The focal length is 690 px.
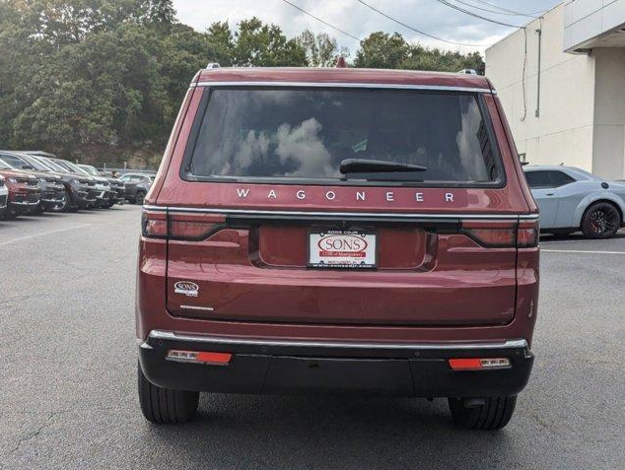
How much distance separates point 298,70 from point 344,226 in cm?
88

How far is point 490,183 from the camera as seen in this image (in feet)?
10.8

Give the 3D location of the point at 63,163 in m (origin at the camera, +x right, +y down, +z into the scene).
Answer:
(-8.84, -2.56, 24.56)

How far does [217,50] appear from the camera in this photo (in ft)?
212

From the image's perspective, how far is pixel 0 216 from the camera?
16229 mm

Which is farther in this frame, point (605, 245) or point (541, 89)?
point (541, 89)

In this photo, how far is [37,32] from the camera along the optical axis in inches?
1984

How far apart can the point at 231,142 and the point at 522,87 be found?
2677 centimetres

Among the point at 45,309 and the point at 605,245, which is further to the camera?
the point at 605,245

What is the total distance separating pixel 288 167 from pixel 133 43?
4983 cm

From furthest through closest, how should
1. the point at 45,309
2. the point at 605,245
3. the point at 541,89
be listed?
the point at 541,89 → the point at 605,245 → the point at 45,309

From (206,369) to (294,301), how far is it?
0.53 meters

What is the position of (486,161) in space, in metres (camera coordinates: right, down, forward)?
(0.85, -0.36, 3.36)

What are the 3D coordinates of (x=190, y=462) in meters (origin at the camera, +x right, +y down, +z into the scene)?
(-0.61, 1.14, 3.46)

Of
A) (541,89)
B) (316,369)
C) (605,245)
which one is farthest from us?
(541,89)

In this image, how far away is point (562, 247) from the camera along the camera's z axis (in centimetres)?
1312

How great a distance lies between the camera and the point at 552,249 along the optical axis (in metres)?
12.8

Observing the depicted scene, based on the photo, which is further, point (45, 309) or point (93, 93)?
point (93, 93)

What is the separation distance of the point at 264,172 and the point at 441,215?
33.6 inches

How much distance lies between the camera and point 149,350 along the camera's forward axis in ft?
10.7

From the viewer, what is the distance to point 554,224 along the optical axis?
46.5 ft

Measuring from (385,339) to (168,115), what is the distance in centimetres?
5590

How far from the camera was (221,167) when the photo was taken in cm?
332
